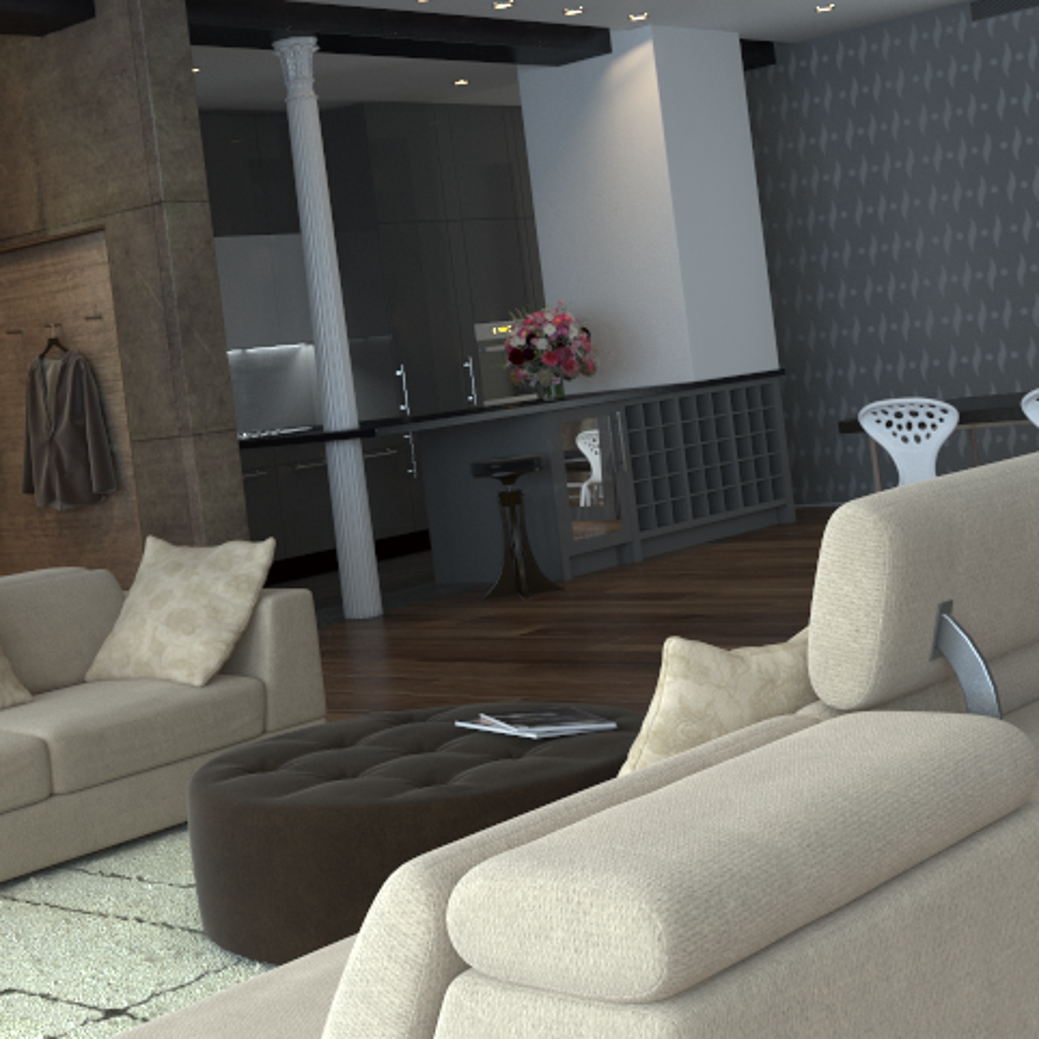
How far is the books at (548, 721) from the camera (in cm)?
419.1
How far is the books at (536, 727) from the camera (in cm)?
418.6
